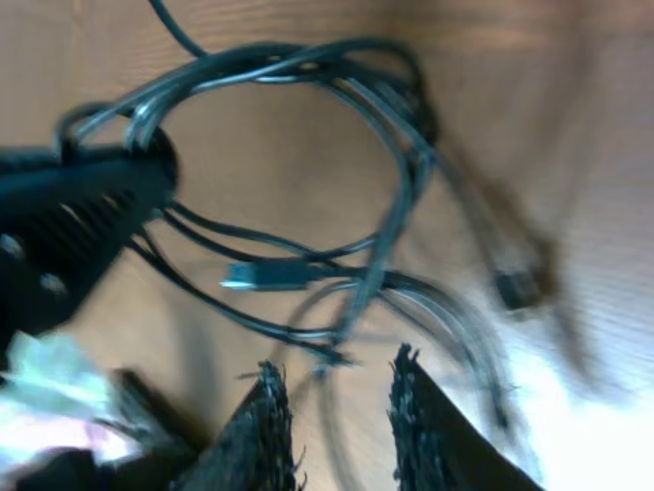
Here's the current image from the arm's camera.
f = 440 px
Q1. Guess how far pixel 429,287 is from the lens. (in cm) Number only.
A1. 27.6

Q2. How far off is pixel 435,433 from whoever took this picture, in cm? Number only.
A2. 6.6

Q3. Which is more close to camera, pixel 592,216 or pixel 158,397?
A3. pixel 592,216

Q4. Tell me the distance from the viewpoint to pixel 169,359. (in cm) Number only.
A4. 53.1

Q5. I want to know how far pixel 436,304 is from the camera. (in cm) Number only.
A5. 27.2

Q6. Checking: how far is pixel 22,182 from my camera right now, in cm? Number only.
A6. 16.1

